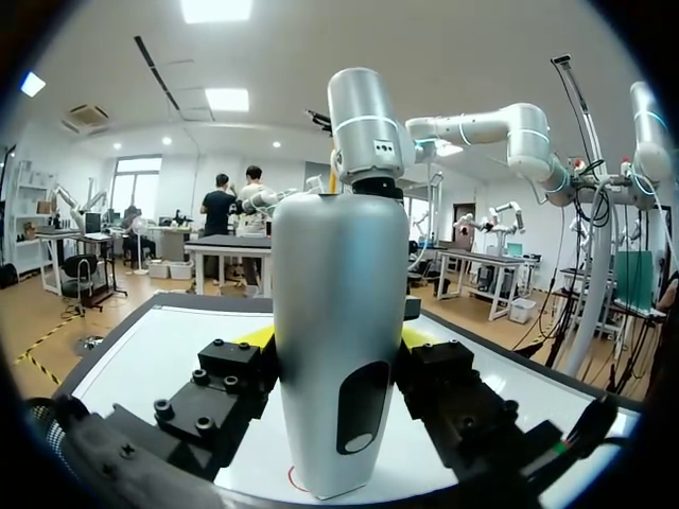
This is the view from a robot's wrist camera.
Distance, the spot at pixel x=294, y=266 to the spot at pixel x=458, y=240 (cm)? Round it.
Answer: 616
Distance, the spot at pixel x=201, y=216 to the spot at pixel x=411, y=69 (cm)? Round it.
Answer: 478
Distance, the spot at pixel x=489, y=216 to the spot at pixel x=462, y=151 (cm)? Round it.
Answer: 161
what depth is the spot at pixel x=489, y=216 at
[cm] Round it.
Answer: 275
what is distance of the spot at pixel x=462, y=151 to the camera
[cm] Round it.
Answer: 354
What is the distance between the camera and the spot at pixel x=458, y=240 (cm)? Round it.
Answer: 534
